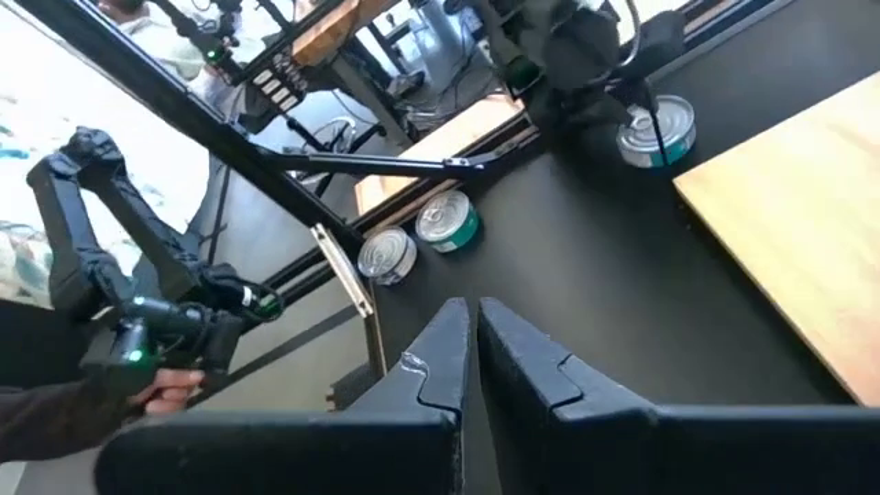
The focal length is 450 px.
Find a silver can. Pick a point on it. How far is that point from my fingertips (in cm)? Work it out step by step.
Where the fingertips would meet: at (480, 323), depth ~ 10.9 cm
Silver can: at (387, 259), depth ~ 64.5 cm
Forward = object depth - fingertip depth = 64.5 - 10.9 = 53.6 cm
Right of the fingertips ~ -8.2 cm
Down from the fingertips ~ -0.2 cm
Straight-line distance = sqrt(forward**2 + right**2 + down**2) = sqrt(53.6**2 + (-8.2)**2 + (-0.2)**2) = 54.2 cm
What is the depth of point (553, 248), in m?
0.54
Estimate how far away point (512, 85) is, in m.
0.57
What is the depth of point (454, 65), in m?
2.23
